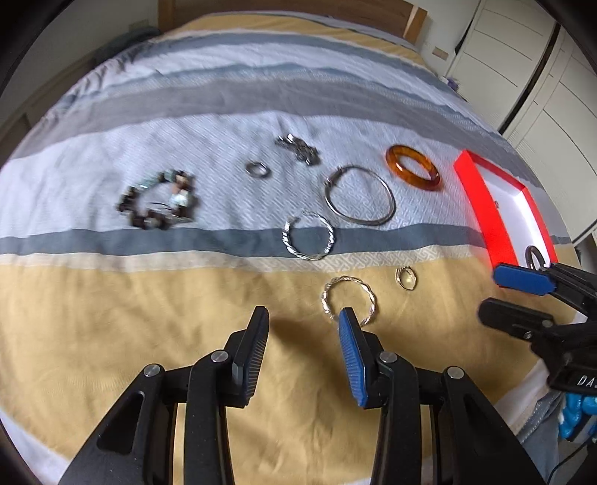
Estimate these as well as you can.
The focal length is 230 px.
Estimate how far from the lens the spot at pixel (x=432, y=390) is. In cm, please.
Roughly 6.0 cm from the viewpoint.

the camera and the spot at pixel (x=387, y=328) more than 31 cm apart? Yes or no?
no

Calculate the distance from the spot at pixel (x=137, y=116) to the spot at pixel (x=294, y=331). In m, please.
About 0.352 m, straight-line.

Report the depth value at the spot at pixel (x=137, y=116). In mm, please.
224 mm.

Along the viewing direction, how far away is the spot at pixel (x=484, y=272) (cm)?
About 18.8 cm from the camera.

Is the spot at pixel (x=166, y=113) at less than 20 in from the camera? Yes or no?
yes

